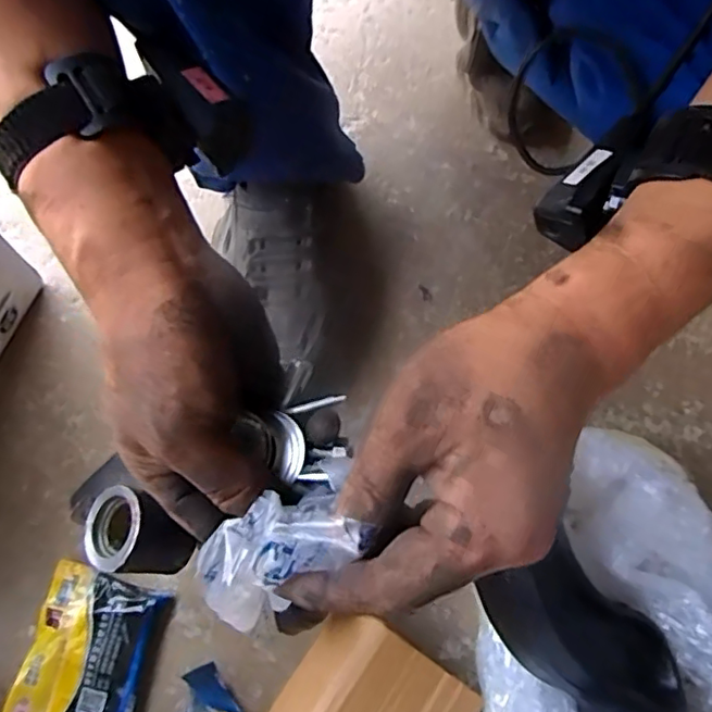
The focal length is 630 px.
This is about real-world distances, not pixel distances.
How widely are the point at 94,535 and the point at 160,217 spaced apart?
180mm

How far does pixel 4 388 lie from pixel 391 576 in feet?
1.385

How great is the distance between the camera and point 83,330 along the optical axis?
1.744 ft

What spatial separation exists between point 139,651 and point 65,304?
284mm

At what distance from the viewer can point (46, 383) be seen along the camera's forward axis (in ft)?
1.685

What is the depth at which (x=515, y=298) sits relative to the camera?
9.25 inches

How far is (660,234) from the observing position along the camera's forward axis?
22.9cm

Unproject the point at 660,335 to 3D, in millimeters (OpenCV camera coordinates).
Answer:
(121, -8, 247)

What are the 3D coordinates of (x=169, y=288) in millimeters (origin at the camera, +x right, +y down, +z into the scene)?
(-75, -27, 254)

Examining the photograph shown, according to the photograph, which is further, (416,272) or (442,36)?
(442,36)

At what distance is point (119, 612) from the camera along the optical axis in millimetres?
439

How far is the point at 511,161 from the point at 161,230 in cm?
42.0

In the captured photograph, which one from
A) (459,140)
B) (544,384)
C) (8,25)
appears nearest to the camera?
(544,384)

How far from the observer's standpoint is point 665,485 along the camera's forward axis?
0.409 metres

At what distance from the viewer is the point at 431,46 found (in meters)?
0.639

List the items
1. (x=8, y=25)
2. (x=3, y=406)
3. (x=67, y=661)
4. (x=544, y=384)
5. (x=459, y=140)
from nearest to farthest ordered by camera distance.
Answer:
(x=544, y=384), (x=8, y=25), (x=67, y=661), (x=3, y=406), (x=459, y=140)

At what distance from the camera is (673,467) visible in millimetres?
412

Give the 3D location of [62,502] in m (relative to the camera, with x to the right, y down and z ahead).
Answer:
(-0.223, 0.111, 0.483)

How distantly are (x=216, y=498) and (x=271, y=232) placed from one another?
27.6 cm

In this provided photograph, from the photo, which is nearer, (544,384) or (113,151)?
(544,384)

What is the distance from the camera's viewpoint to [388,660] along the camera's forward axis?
0.416 meters

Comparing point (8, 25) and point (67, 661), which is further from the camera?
point (67, 661)

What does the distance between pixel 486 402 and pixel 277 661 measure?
12.83 inches
